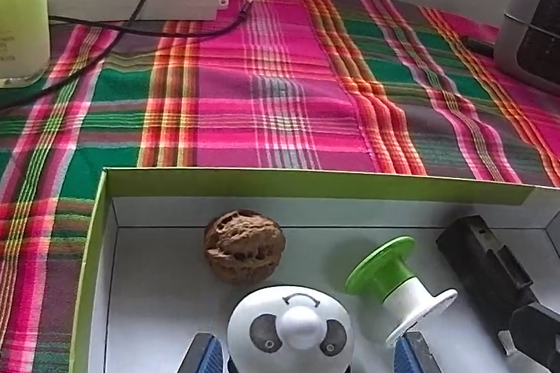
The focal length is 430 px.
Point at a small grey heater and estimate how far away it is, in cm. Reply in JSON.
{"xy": [556, 21], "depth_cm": 30.9}
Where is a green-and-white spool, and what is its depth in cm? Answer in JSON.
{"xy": [393, 287], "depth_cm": 15.4}
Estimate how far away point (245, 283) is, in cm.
15.8
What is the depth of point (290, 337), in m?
0.137
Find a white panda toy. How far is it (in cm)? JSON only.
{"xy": [291, 352], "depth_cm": 13.7}
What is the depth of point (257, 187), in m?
0.167
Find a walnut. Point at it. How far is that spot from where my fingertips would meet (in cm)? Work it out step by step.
Where the fingertips would meet: at (307, 346), depth ≈ 13.1 cm
Walnut: at (244, 247), depth ≈ 15.1 cm
Forward = object depth - fingertip depth = 15.1 - 13.1 = 2.0 cm
Right of the fingertips ≈ -2.2 cm
Down from the fingertips ≈ -3.1 cm
Total distance = √(forward² + right² + down²) = √(2.0² + (-2.2)² + (-3.1)²) = 4.3 cm
